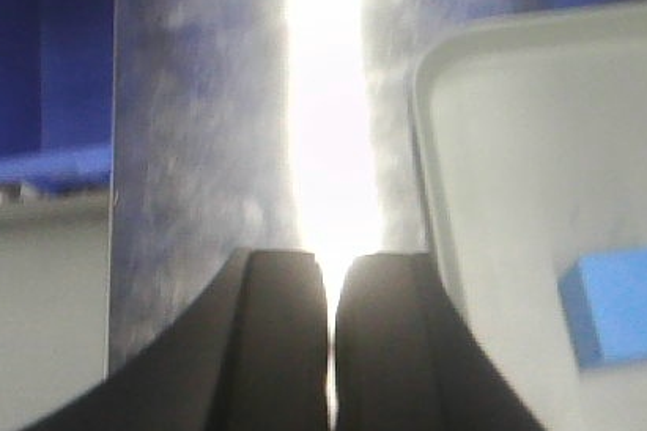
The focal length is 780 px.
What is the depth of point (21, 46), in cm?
95.6
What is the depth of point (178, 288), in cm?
31.8
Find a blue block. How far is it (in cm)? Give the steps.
Location: (628, 307)
Opposite edges: (616, 250), (642, 361)
Apparent span = sqrt((642 - 616)^2 + (361 - 250)^2) = 114 px
Actual span ≈ 3.7 cm
Depth = focal length * actual span / apparent span = 780 * 3.7 / 114 = 25.3 cm
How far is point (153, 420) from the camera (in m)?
0.074
